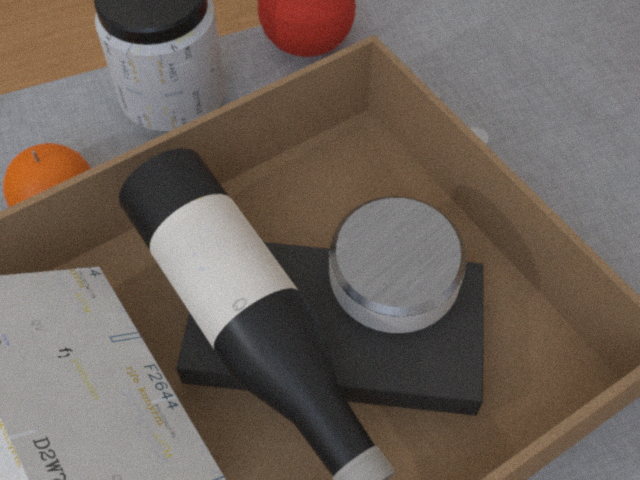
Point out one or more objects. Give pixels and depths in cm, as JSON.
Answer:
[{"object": "bottle", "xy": [247, 306], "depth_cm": 43.4}]

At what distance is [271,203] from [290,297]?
148 millimetres

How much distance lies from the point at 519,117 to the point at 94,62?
56.49 inches

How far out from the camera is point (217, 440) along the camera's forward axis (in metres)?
0.481

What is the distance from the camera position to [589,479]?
470 mm

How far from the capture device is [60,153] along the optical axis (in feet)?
1.771

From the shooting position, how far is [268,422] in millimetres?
487

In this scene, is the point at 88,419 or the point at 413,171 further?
the point at 413,171

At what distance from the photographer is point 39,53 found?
186.1 cm

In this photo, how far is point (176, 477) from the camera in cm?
40.1

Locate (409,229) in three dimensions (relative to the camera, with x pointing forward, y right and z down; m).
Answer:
(0.490, 0.056, -0.007)

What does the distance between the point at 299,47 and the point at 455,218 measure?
0.625ft

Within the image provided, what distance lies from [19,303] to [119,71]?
21.2 centimetres

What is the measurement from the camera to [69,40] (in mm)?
1885

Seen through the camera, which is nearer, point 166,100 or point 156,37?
point 156,37

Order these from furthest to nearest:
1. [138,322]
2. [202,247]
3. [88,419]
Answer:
[138,322], [202,247], [88,419]

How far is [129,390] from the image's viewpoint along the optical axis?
1.403 ft

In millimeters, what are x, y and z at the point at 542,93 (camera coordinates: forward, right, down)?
(643, 183, -121)
